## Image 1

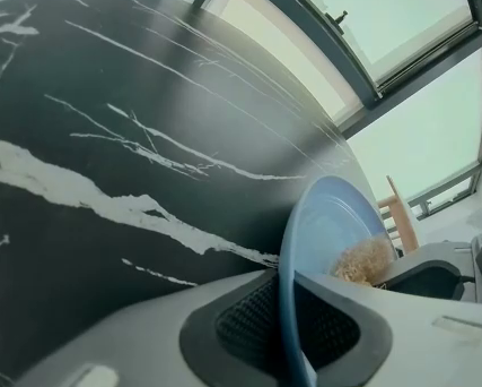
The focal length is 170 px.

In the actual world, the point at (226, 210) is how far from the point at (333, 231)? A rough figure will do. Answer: around 113 mm
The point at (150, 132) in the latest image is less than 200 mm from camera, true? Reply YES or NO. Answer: YES
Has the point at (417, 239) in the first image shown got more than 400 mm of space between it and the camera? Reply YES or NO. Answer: YES
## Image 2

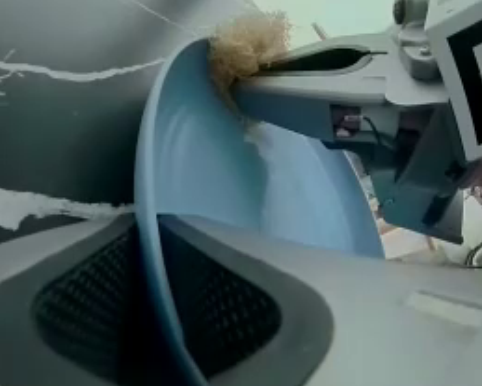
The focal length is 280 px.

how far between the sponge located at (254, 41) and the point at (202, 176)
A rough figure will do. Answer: around 102 mm
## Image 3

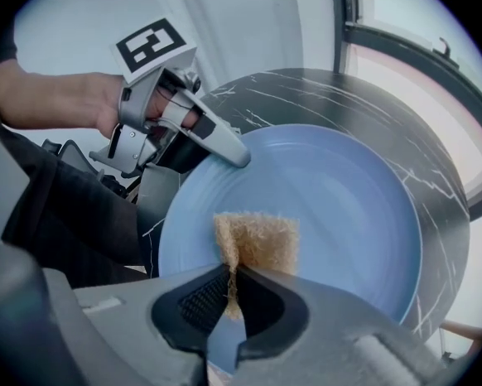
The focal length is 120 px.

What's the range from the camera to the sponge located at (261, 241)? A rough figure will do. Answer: around 104 mm
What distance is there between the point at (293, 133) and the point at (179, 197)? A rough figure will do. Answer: around 154 mm
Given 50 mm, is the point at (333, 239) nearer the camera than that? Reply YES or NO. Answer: NO
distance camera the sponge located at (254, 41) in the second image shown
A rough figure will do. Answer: around 181 mm
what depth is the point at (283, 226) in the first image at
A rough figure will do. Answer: around 142 mm
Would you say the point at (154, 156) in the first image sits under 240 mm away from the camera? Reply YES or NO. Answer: YES
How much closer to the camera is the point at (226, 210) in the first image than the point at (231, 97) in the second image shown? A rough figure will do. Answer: 72 mm
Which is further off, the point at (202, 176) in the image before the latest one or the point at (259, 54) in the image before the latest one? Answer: the point at (259, 54) in the image before the latest one
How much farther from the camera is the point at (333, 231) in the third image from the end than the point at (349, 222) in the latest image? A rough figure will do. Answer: 55 mm
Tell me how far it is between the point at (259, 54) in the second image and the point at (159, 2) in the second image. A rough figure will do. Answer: around 103 mm
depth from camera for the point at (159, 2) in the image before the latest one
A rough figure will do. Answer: around 194 mm
